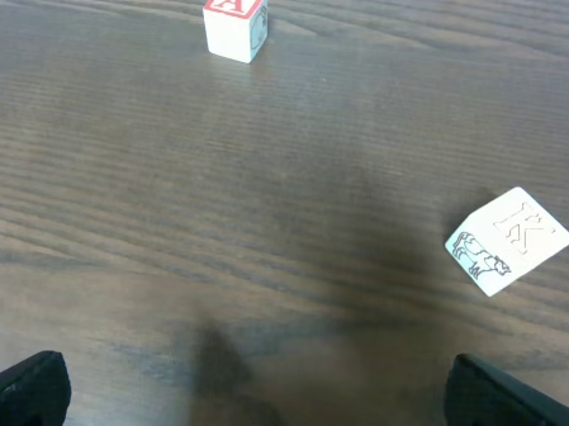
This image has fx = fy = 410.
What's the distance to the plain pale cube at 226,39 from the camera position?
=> 251mm or so.
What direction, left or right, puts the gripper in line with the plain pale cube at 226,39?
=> I'd say left.
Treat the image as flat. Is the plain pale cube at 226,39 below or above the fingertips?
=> In the image, the plain pale cube at 226,39 is above the fingertips.
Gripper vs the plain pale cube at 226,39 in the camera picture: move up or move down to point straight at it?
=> Should be up.
